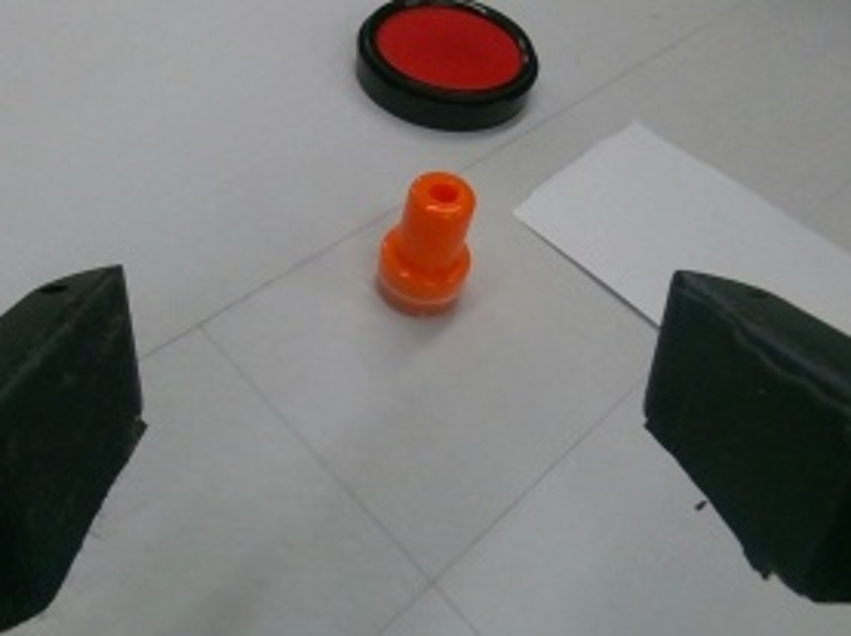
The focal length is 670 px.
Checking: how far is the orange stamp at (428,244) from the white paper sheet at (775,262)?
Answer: 12.8 centimetres.
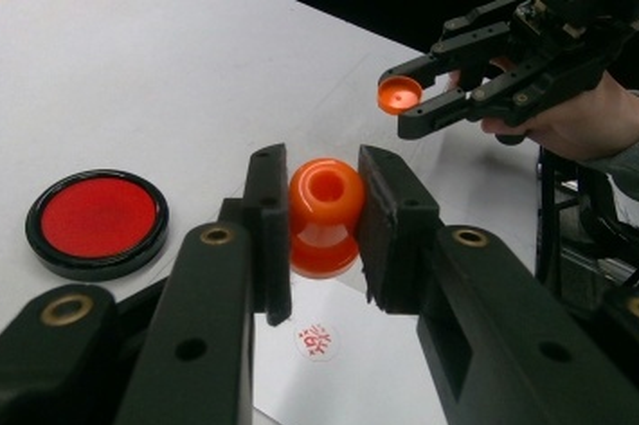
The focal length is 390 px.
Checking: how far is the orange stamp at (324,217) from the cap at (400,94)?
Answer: 16.5 centimetres.
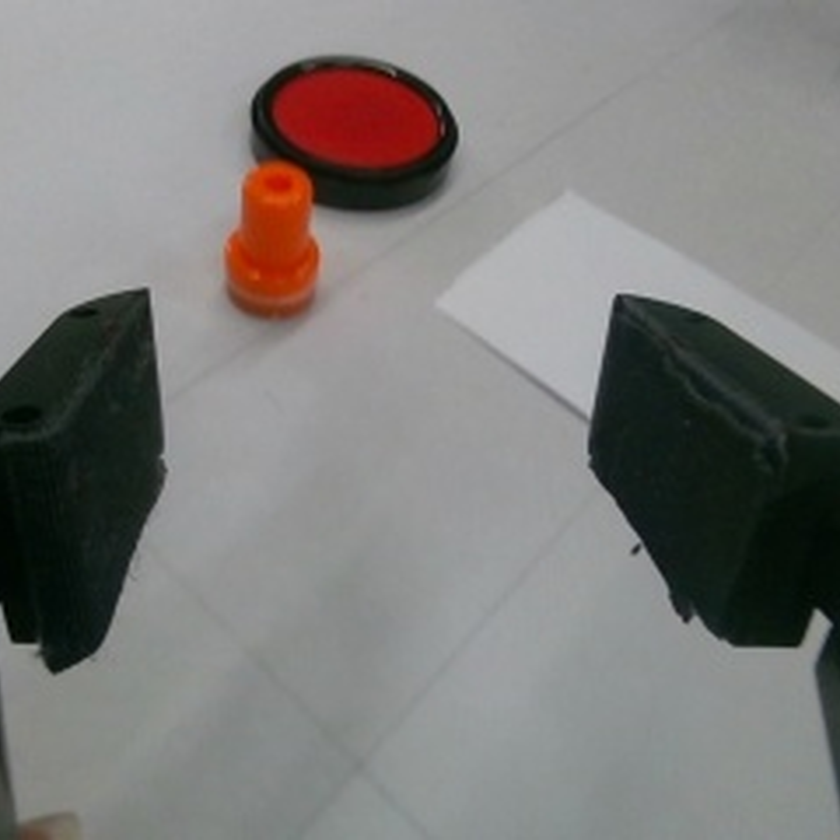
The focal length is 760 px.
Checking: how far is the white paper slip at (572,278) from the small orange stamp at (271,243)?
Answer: 9.7 centimetres.
